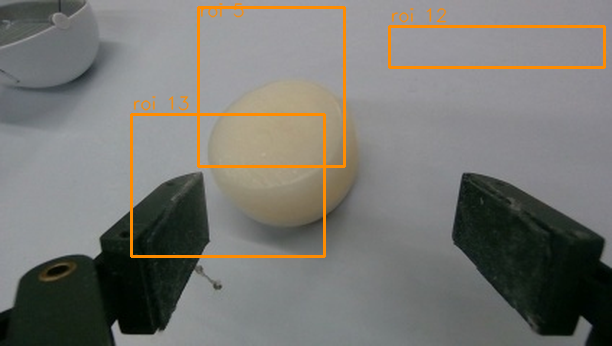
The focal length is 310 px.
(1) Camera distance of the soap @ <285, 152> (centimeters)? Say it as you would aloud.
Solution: Thirteen centimetres.
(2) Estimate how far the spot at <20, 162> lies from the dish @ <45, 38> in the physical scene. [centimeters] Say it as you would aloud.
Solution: Nine centimetres.
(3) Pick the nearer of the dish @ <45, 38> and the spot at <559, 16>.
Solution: The spot at <559, 16>.
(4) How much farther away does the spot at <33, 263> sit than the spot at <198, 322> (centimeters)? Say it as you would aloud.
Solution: Four centimetres.
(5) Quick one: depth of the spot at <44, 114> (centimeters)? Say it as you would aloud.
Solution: Twenty-four centimetres.
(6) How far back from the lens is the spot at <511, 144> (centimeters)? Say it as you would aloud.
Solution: Fourteen centimetres.
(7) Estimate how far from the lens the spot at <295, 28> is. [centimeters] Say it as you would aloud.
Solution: Twenty-two centimetres.
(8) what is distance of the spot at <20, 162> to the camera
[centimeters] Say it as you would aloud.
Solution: Twenty-two centimetres.
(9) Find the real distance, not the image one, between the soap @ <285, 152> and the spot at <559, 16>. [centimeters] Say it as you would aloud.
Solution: Seventeen centimetres.
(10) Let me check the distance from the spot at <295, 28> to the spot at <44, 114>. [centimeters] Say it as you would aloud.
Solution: Twenty centimetres.
